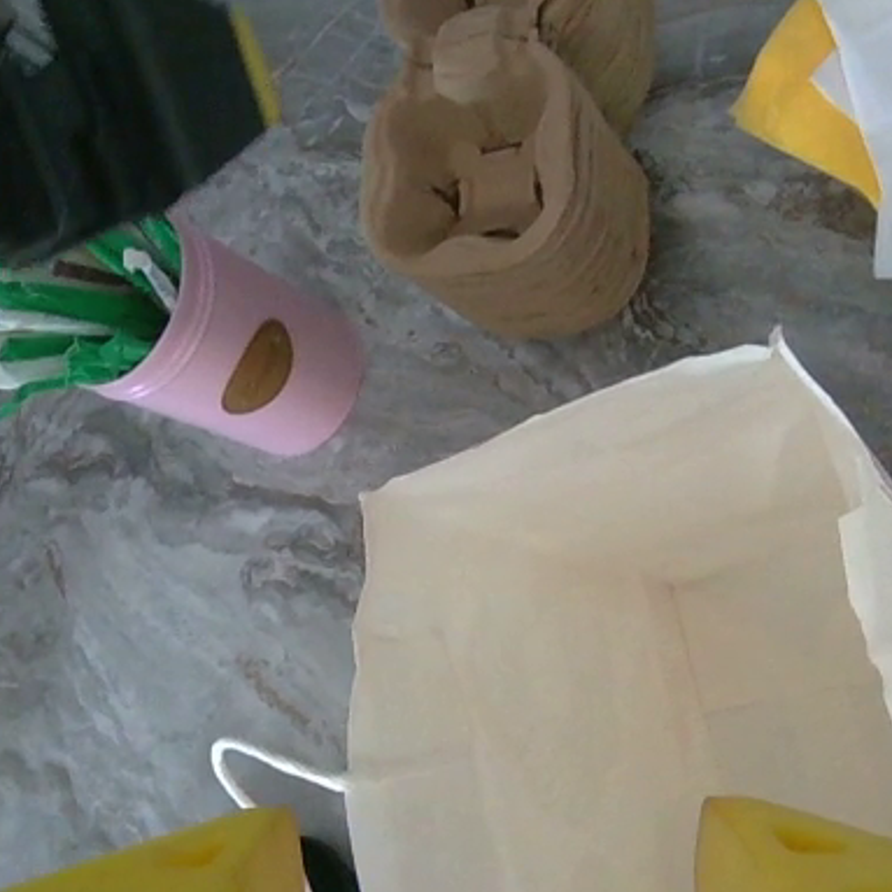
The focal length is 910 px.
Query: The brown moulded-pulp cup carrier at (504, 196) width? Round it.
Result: about 11cm
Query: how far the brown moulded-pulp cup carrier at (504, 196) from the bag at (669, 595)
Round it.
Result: about 21cm
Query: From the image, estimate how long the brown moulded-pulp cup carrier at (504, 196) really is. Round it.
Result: about 15cm
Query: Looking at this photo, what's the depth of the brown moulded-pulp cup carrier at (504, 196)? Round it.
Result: about 44cm
